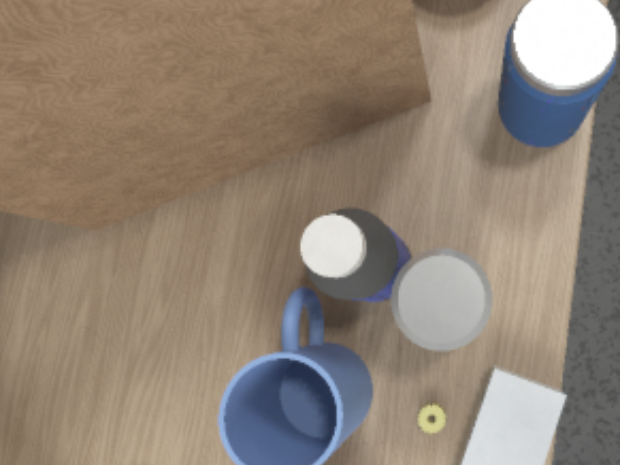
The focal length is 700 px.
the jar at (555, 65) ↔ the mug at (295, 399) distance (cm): 28.6
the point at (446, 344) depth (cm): 35.2
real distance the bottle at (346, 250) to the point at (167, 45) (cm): 12.1
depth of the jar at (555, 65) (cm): 35.3
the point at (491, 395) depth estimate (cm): 44.1
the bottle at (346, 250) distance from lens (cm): 33.9
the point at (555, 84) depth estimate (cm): 35.2
